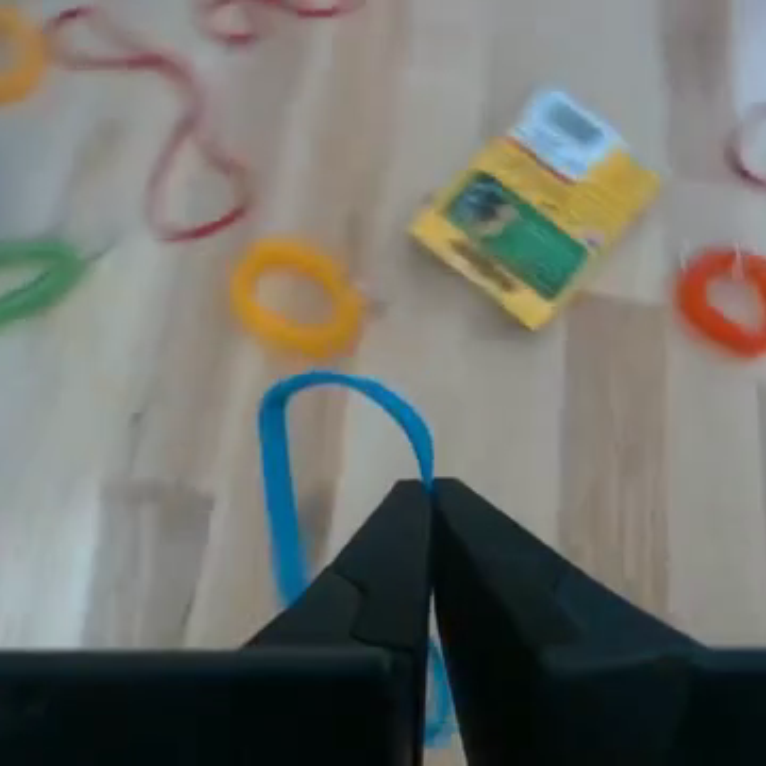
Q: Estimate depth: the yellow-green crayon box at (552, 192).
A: roughly 0.306 m
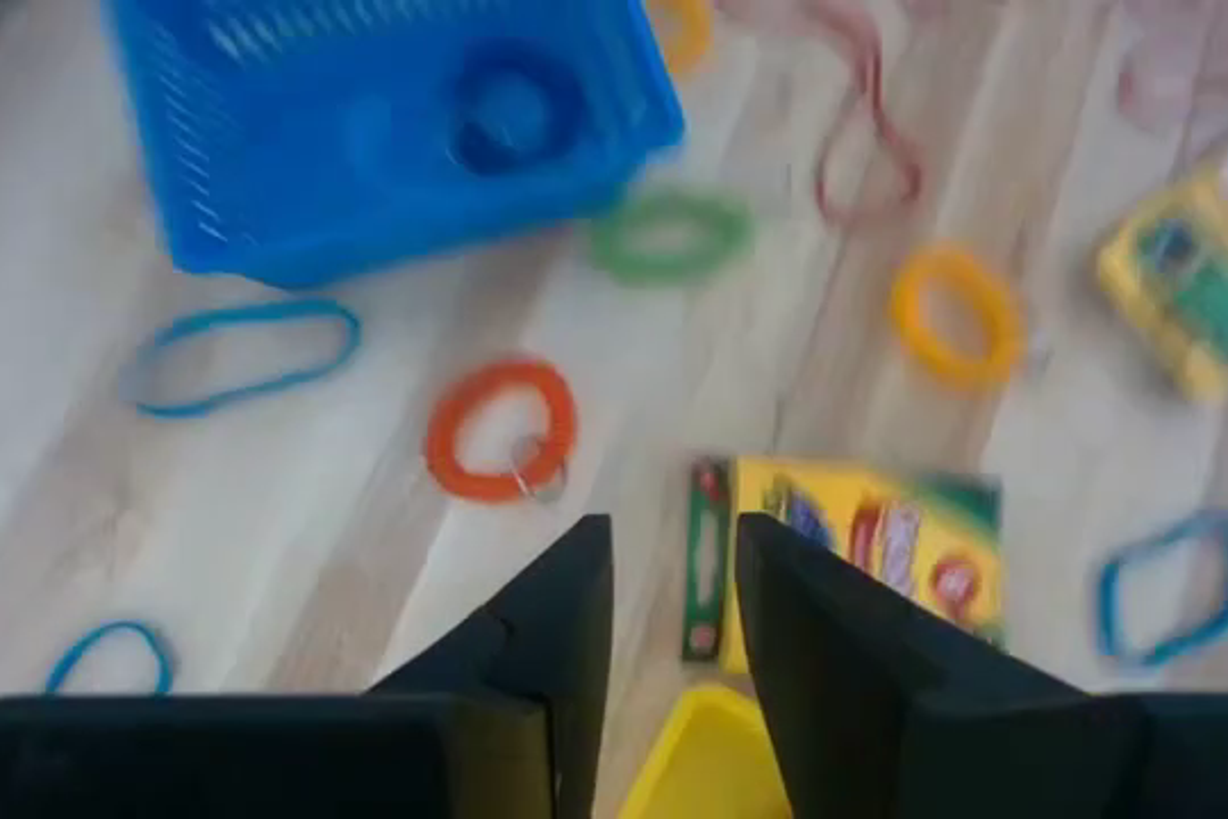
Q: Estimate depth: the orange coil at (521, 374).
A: roughly 0.261 m
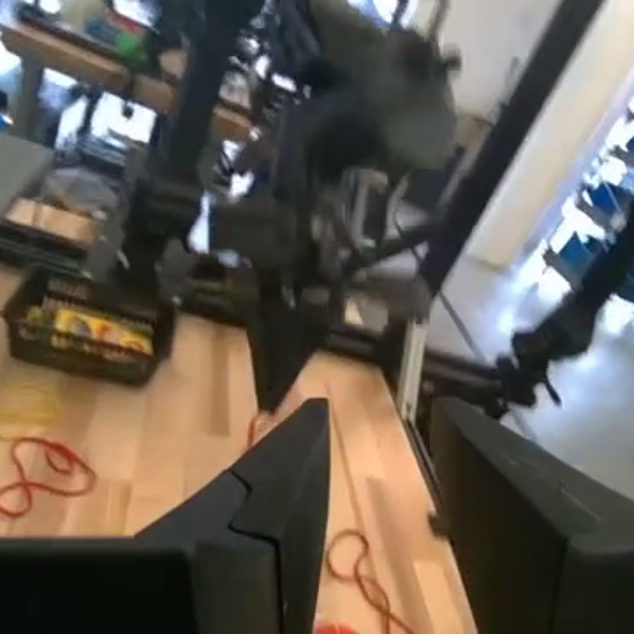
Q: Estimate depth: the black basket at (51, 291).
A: roughly 0.607 m
